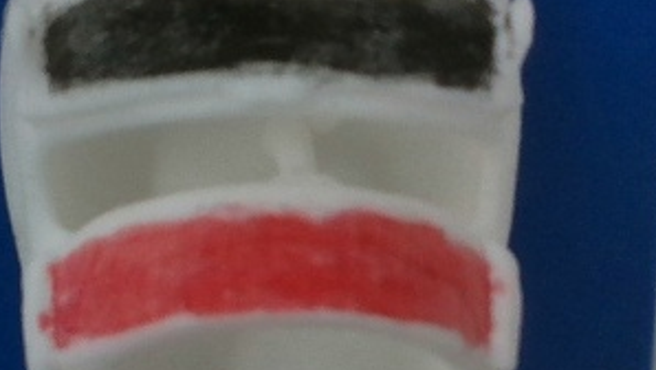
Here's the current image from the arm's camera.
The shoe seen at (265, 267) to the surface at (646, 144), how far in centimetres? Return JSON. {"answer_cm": 7.1}
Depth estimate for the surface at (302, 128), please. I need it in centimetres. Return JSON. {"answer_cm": 9.0}
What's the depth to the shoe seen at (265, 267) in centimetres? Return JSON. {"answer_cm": 8.6}
